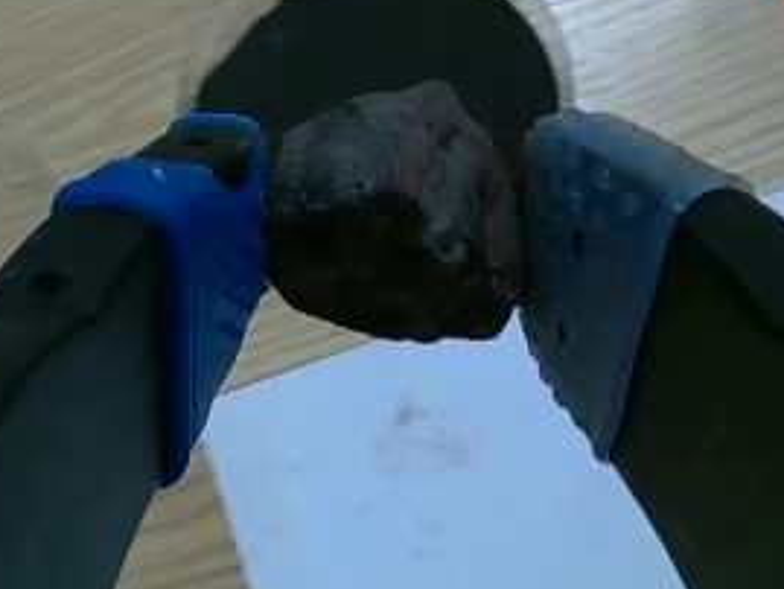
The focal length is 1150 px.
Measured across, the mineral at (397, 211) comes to 1.2 inches.
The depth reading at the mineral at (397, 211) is 5.1 inches.
